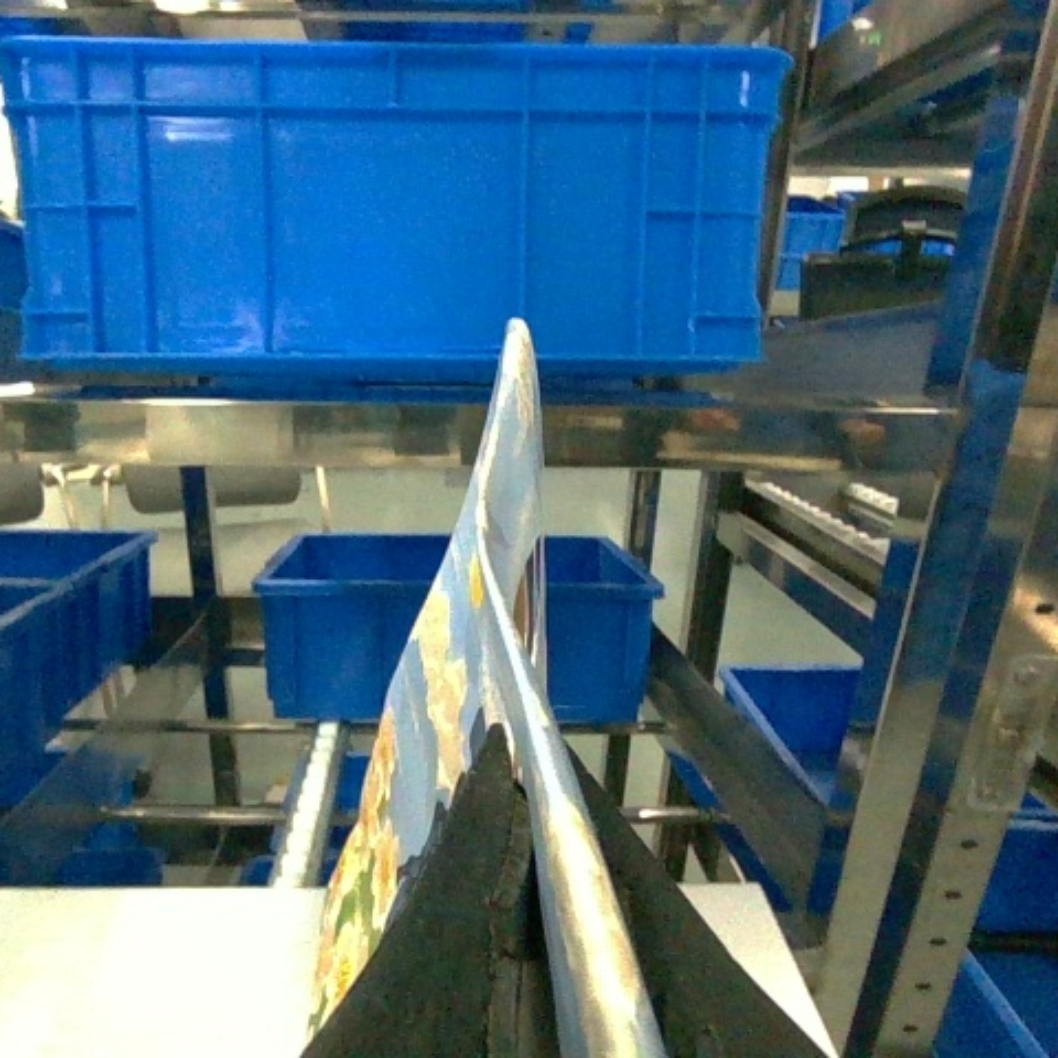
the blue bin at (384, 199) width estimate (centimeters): 17.0
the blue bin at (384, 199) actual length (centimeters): 38.7
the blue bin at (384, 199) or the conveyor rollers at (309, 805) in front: blue bin
